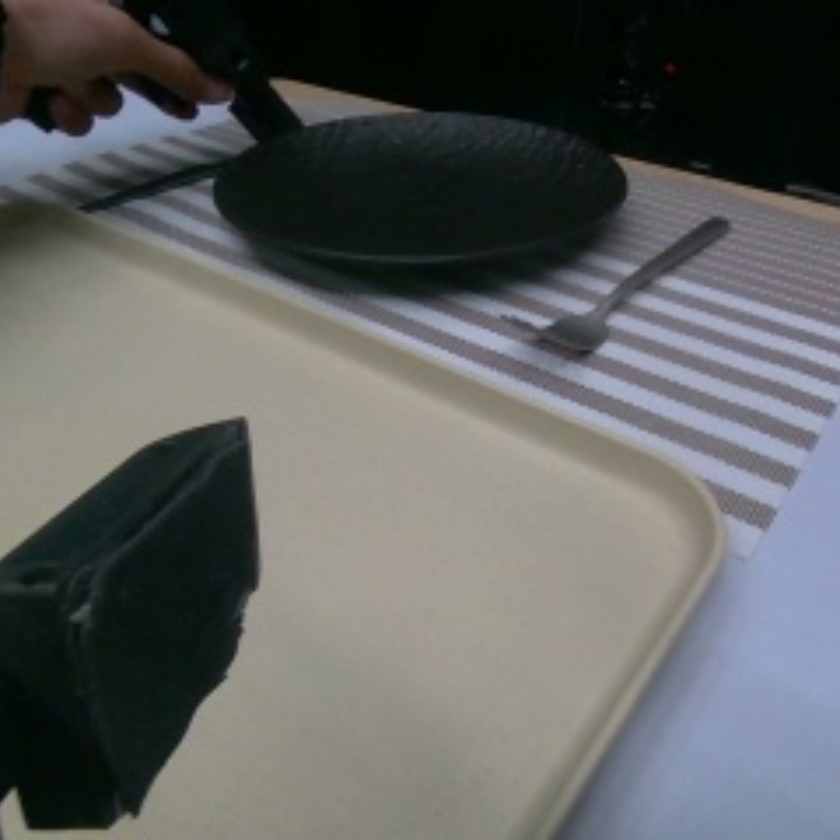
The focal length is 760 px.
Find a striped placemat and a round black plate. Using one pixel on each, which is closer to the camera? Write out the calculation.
Striped placemat: at (719, 376), depth ~ 29.0 cm
Round black plate: at (428, 187), depth ~ 41.6 cm
Depths: 29.0 < 41.6
Closer to the camera: striped placemat
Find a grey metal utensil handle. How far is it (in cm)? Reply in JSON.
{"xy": [712, 229], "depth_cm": 39.1}
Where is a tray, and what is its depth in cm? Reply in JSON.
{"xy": [491, 544], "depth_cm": 21.6}
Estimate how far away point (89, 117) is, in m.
0.398
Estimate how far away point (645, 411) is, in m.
0.272
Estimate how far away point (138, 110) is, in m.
0.548
